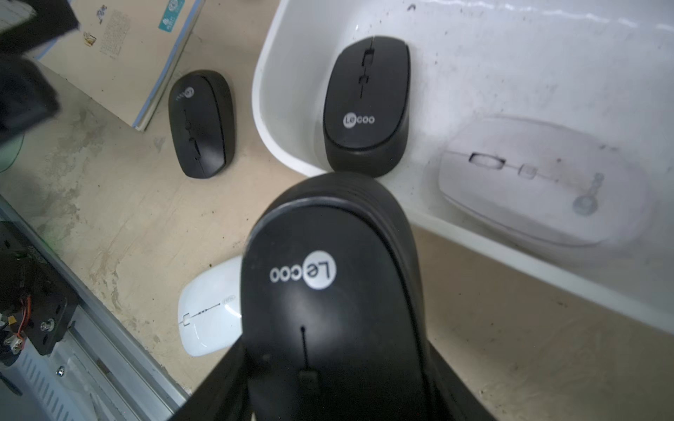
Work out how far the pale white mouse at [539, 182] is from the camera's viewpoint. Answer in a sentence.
The depth of the pale white mouse at [539, 182] is 121 mm.
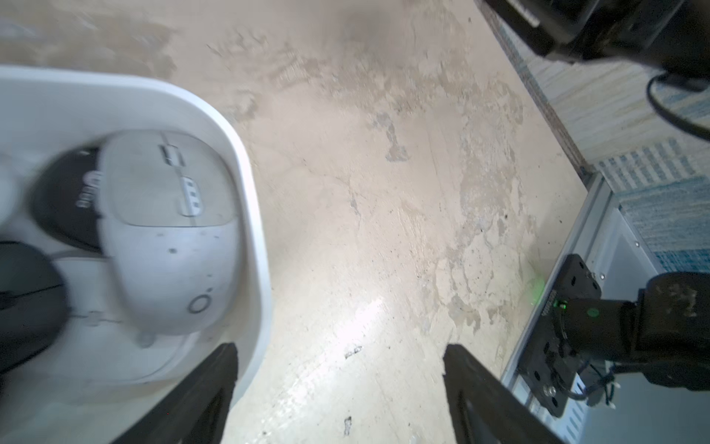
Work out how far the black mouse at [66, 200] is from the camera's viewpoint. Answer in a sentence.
The depth of the black mouse at [66, 200] is 127 mm.
